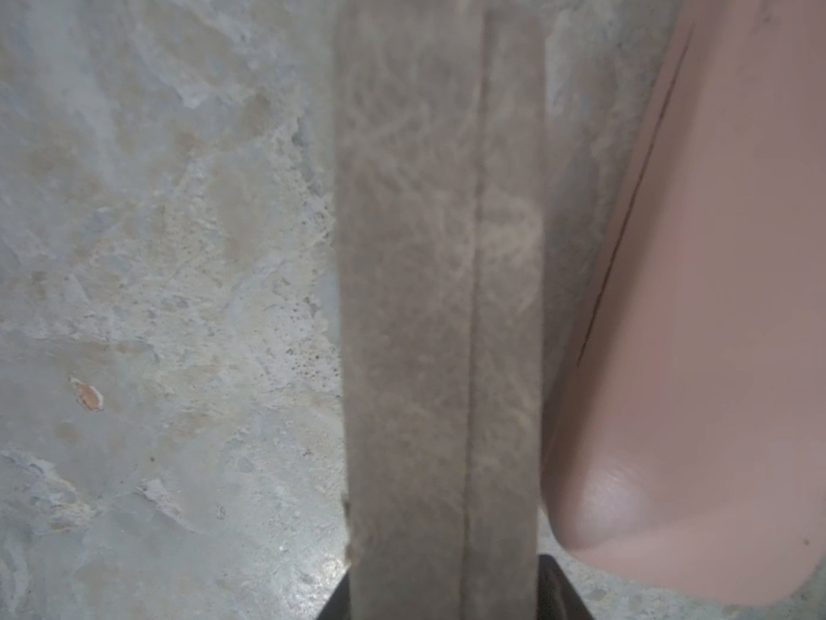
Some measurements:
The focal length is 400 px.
Looking at the image, is the shut pink case at (761, 276) situated on the gripper's left or right? Right.
What is the forward (approach-axis) distance from the jaw tips to the shut pink case at (761, 276)? 23 millimeters.
